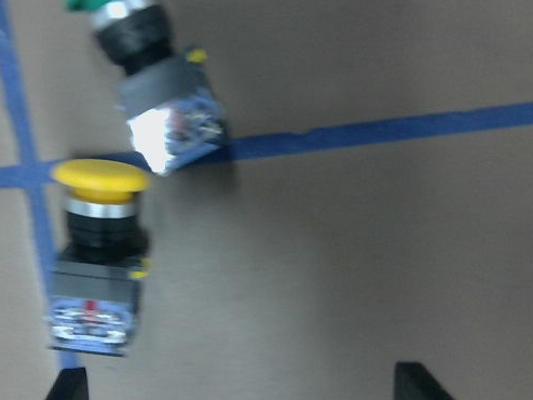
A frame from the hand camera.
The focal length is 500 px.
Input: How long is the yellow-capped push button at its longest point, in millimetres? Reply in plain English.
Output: Maybe 38 mm.
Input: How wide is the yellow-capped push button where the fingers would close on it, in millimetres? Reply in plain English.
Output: Just about 19 mm.
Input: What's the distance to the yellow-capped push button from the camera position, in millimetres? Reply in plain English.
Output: Depth: 210 mm.
